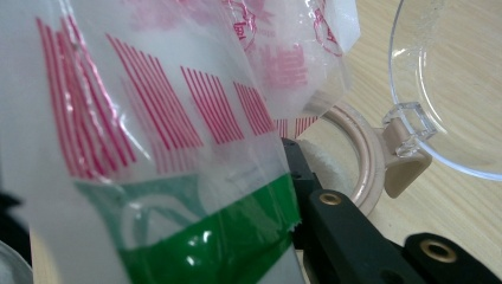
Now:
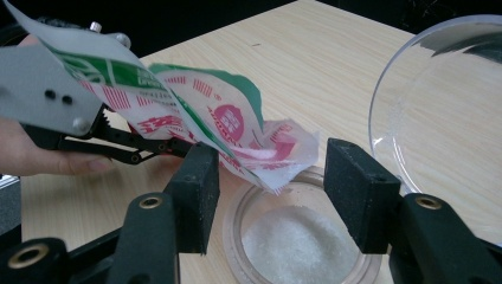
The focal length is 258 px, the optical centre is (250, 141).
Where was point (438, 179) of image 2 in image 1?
[459, 124]
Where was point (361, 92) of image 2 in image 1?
[388, 25]
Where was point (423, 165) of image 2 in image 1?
[445, 108]
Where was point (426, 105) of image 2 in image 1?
[463, 42]
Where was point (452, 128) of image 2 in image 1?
[489, 69]
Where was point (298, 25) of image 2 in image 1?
out of view
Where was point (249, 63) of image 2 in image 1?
out of view
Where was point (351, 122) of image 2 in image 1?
[370, 57]
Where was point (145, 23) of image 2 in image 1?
out of view
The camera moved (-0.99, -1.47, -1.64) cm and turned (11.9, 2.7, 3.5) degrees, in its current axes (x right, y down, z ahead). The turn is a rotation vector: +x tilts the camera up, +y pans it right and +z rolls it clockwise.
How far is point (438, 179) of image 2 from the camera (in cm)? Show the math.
Same point in image 1: (459, 124)
Lens distortion: small
Corrected for the turn = (459, 124) rotated by (-11.9, -2.7, -3.5) degrees = (440, 165)
Disparity in y = 165 - 179 = -14 px
Pixels from centre = 165 - 141 = 24 px
Depth = (focal length · move down - pixels from centre · move ahead) / disparity = (258 · (-1.47) - 24 · (-1.64)) / (-14) = (-379.26 - (-39.36)) / (-14) = -339.9 / (-14) = 24.3 cm
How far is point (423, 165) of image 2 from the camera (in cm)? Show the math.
Same point in image 1: (445, 108)
Lens distortion: small
Corrected for the turn = (445, 108) rotated by (-11.9, -2.7, -3.5) degrees = (424, 151)
Disparity in y = 151 - 165 = -14 px
Pixels from centre = 151 - 141 = 10 px
Depth = (focal length · move down - pixels from centre · move ahead) / disparity = (258 · (-1.47) - 10 · (-1.64)) / (-14) = (-379.26 - (-16.4)) / (-14) = -362.86 / (-14) = 25.9 cm
